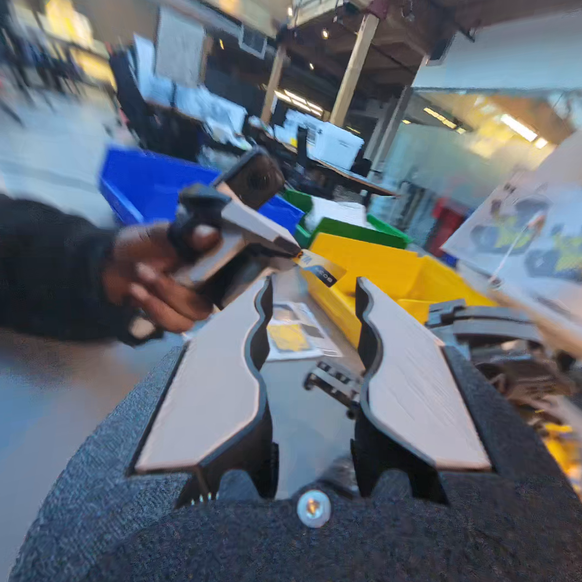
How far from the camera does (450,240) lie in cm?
38.1

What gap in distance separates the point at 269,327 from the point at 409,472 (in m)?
0.346

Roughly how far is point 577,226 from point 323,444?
0.319 metres

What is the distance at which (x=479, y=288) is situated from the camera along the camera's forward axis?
32.8cm

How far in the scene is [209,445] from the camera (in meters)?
0.065

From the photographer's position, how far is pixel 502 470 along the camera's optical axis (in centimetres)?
5.5

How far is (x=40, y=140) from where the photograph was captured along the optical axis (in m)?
3.388

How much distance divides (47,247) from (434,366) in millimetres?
315

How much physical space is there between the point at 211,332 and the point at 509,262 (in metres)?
0.335

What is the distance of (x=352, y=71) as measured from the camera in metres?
4.983

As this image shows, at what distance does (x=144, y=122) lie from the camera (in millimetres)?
3056

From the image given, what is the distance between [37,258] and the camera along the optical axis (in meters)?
0.278

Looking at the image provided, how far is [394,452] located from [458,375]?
2.9 cm

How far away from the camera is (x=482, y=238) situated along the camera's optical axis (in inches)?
13.75

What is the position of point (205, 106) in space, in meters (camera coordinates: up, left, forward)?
(1.466, 0.657, 2.657)

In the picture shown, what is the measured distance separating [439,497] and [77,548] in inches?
2.53

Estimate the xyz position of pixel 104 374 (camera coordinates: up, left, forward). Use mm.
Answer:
(-73, 156, 273)

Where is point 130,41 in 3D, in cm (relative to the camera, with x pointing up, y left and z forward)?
(399.3, 253.5, 551.6)
